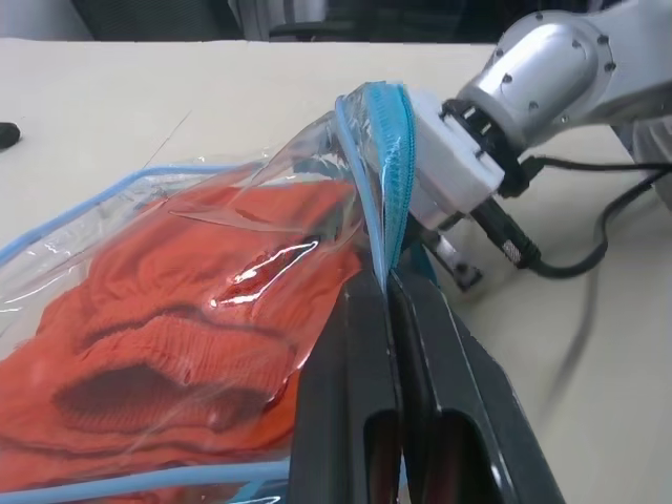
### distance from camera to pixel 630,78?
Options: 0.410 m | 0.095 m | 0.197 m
0.197 m

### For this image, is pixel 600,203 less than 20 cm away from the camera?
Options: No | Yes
No

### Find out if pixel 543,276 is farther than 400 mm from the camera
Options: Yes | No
No

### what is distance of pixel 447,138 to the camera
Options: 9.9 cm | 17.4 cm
17.4 cm

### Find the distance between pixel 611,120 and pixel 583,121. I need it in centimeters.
2.1 cm.

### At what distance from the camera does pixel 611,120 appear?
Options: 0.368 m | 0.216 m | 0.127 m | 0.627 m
0.216 m

